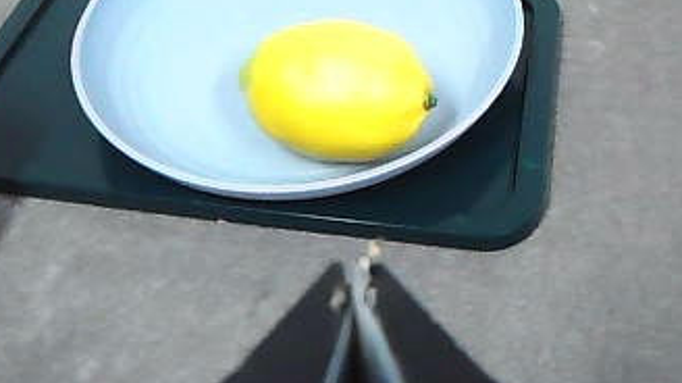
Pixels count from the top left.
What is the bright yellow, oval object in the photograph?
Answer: The bright yellow, oval object appears to be a lemon.
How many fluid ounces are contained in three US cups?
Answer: Three US cups contain 24 US fluid ounces.
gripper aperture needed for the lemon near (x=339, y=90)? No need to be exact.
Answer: ~3 inches.
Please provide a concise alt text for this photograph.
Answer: A gripper points towards a yellow fruit in a pale blue dish, which rests on a dark tray upon a grey surface.
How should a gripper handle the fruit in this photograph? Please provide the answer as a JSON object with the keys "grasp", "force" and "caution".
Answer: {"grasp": "close the jaws around the middle of the fruit", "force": "gentle but firm", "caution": "avoid piercing the skin with the jaw tips or striking the rim of the dish"}
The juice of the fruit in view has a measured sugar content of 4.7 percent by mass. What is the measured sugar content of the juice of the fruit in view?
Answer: The measured sugar content of the juice is 4.7 percent by mass.
